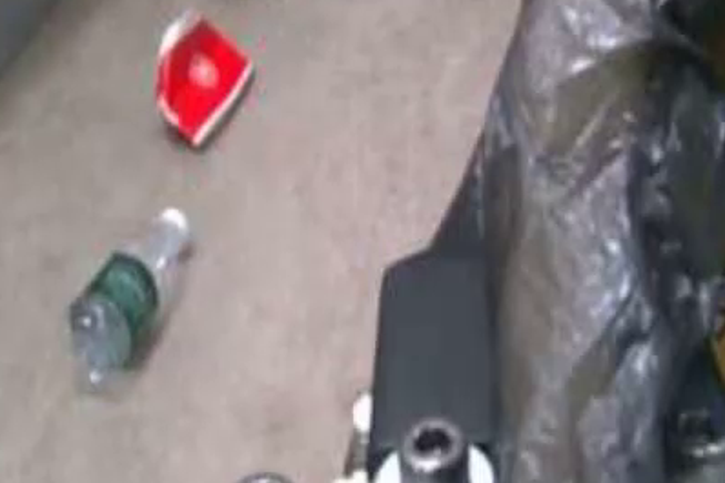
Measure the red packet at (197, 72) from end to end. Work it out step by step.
Actual span ~ 11.5 cm
Endpoints: (163, 111), (229, 38)
Span in the image = sqrt((229 - 163)**2 + (111 - 38)**2) = 98 px
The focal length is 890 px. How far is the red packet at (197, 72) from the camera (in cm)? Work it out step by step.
Distance = focal length * actual span / span in the image = 890 * 11.5 / 98 = 104.4 cm
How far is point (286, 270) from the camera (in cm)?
86.9
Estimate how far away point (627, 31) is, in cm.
11.7
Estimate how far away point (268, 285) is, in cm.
85.1
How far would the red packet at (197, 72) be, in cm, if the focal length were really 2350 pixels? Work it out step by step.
Distance = focal length * actual span / span in the image = 2350 * 11.5 / 98 = 275.8 cm
